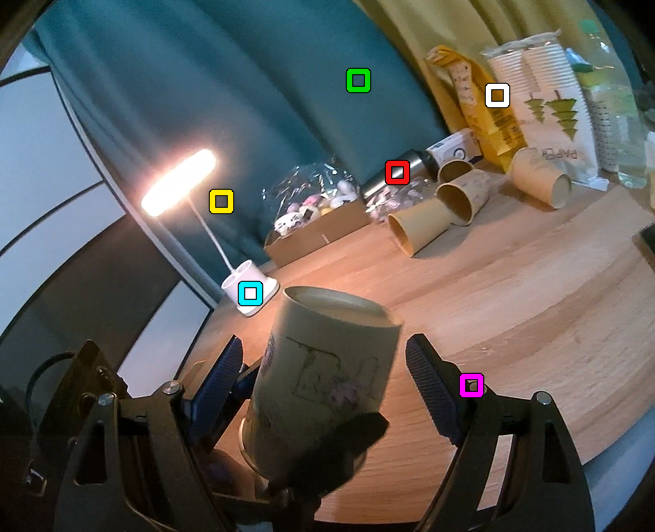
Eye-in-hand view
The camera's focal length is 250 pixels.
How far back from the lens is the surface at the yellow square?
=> around 0.626 metres
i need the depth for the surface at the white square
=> around 0.279 metres
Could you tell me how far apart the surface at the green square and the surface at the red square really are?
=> around 0.218 metres
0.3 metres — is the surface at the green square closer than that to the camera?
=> no
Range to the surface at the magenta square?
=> around 0.072 metres
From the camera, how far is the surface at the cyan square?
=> around 0.530 metres
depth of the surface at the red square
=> around 0.480 metres
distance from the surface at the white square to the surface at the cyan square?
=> around 0.632 metres
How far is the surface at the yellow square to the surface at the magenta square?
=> around 0.683 metres
